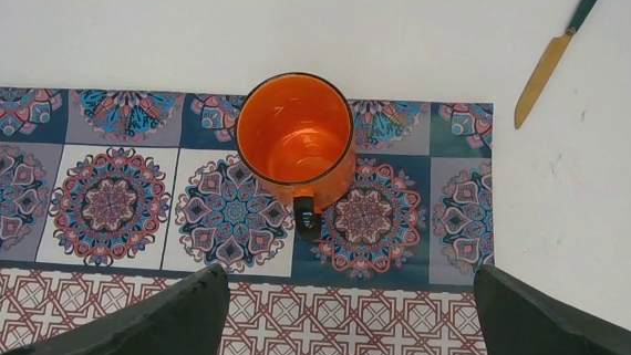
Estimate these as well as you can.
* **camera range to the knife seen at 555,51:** 412 millimetres
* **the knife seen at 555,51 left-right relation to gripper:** right
